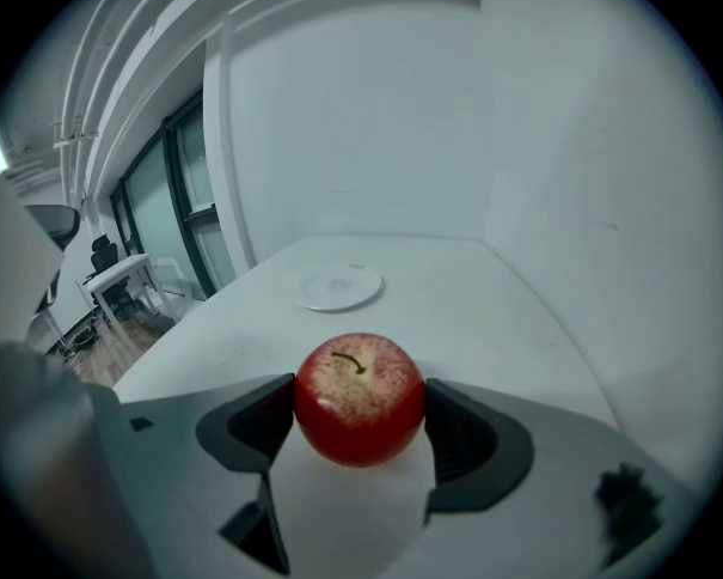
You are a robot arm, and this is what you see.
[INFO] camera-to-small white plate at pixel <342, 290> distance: 0.300 meters
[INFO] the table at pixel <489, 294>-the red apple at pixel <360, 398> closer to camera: The red apple
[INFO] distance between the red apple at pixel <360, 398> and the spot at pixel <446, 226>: 0.590 meters
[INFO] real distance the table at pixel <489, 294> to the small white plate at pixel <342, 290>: 0.252 meters
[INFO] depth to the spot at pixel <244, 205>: 0.651 meters
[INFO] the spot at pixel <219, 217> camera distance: 0.654 meters
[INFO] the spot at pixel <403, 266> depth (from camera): 0.375 meters
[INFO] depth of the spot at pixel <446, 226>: 0.531 meters
